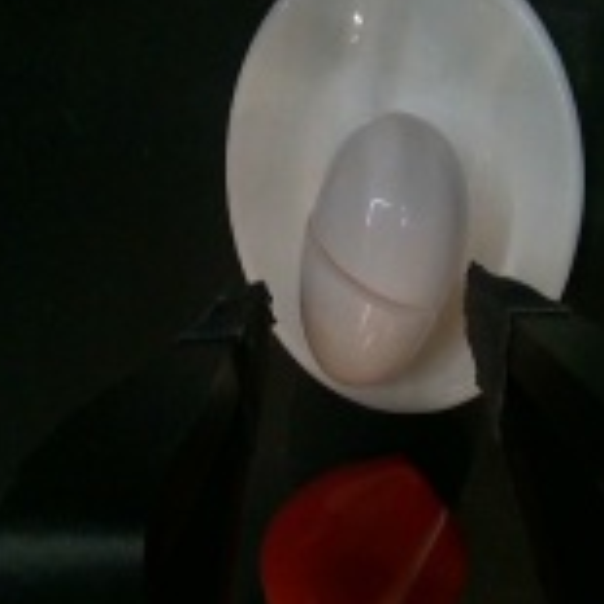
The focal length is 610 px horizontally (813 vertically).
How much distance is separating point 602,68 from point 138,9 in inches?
6.42

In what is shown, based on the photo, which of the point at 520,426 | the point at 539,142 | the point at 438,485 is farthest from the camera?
the point at 438,485

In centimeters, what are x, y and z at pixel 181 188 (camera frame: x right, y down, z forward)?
(-4.6, -3.3, 23.4)

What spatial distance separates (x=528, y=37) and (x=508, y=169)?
29 millimetres

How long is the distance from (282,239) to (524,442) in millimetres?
106

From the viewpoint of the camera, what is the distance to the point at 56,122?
0.255 metres

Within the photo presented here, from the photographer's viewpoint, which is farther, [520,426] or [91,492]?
[520,426]

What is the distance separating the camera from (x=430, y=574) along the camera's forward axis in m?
0.181

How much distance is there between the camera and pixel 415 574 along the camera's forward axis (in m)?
0.180

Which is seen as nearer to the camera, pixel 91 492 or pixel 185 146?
pixel 91 492

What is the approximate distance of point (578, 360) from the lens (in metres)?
0.095

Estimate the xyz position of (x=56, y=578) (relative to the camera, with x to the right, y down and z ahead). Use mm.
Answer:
(-28, 24, 75)

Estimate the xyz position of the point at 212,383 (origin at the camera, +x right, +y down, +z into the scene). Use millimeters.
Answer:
(-14, 10, 101)

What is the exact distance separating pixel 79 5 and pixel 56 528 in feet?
0.673

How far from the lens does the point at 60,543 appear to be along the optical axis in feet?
0.245

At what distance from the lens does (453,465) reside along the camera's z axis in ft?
0.681

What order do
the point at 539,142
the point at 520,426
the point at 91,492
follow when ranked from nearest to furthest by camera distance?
the point at 91,492 < the point at 520,426 < the point at 539,142

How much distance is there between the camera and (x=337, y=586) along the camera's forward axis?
18.2cm

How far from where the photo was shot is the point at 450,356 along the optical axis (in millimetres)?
192

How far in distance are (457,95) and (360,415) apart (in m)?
0.090

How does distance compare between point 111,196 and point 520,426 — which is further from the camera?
point 111,196

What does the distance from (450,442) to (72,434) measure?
146 millimetres

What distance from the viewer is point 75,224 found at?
0.260 m
